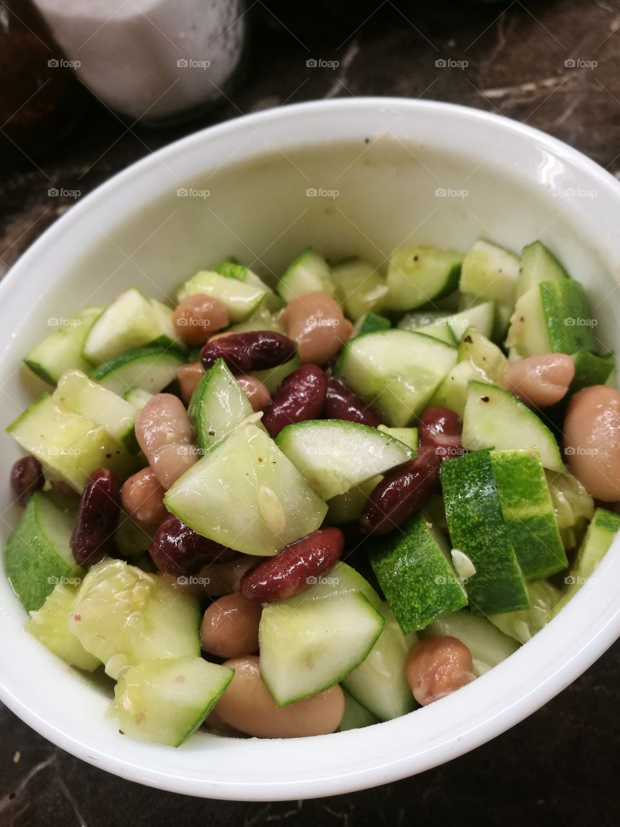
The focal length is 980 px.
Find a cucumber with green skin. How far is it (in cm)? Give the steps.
Position in the image: (483, 533)
Endpoints: (461, 457), (504, 611)
Size in the image = sqrt((504 - 461)^2 + (611 - 457)^2) = 160 px
Actual size ≈ 2.6 cm
Depth = focal length * actual size / size in the image = 980 * 2.6 / 160 = 15.9 cm
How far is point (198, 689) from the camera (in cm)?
15.4
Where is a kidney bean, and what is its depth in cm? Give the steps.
Position in the image: (265, 711)
Endpoints: (222, 694), (340, 721)
Size in the image = sqrt((340 - 222)^2 + (721 - 694)^2) = 121 px
Actual size ≈ 1.9 cm
Depth = focal length * actual size / size in the image = 980 * 1.9 / 121 = 15.4 cm
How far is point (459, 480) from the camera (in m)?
0.164
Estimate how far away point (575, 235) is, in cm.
17.9
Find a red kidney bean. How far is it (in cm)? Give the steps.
Position in the image: (294, 566)
Endpoints: (243, 596), (344, 537)
Size in the image = sqrt((344 - 243)^2 + (596 - 537)^2) = 117 px
Actual size ≈ 1.9 cm
Depth = focal length * actual size / size in the image = 980 * 1.9 / 117 = 15.9 cm
